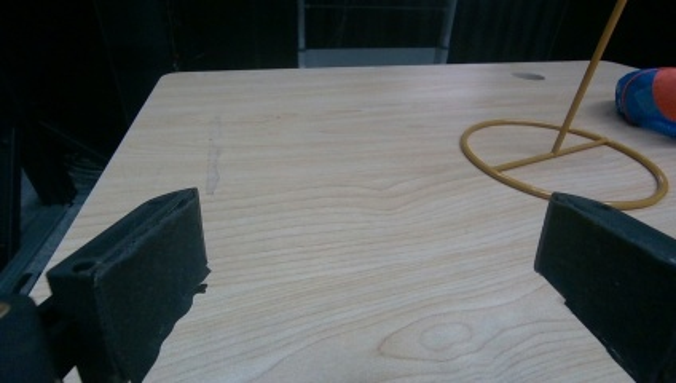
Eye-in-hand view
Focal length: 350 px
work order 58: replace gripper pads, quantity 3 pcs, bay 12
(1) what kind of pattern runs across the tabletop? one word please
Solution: woodgrain
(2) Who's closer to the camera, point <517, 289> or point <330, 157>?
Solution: Point <517, 289>
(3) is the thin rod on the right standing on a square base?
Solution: no, the base is a round ring
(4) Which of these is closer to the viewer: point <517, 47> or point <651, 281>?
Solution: Point <651, 281>
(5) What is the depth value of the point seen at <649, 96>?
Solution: 0.353 m
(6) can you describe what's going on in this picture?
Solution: two dark gripper fingers reach in from the left and right over a pale wooden table. on the right there's a yellowish wire stand with a ring-shaped base, and a blue and red item sits at the edge of the view. the background behind the table is mostly dark.
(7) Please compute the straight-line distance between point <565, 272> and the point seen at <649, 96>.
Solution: 0.395 m
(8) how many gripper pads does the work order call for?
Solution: 3 pcs
